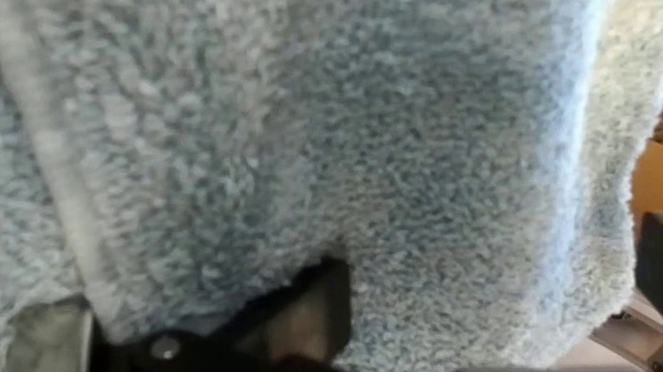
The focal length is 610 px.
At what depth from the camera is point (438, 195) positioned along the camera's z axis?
131mm

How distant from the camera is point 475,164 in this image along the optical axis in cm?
12.8

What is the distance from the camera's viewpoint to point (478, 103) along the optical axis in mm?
122

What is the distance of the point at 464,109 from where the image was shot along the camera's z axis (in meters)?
0.12

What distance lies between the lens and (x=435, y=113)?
0.12 meters

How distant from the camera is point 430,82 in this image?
4.68 inches
